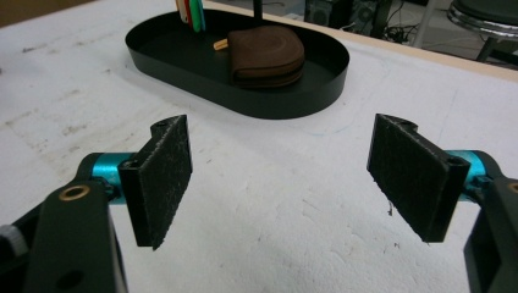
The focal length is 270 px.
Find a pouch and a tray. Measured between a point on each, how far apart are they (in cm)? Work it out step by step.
Pouch: at (265, 56), depth ≈ 28.8 cm
Tray: at (292, 101), depth ≈ 24.2 cm
Difference across the image ≈ 6.1 cm
Depth difference = 28.8 - 24.2 = 4.6 cm
Straight-line distance = sqrt(difference across the image^2 + depth difference^2) = sqrt(6.1^2 + 4.6^2) = 7.6 cm
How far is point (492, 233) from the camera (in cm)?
6.5
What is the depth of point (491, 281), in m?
0.063
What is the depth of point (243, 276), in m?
0.156
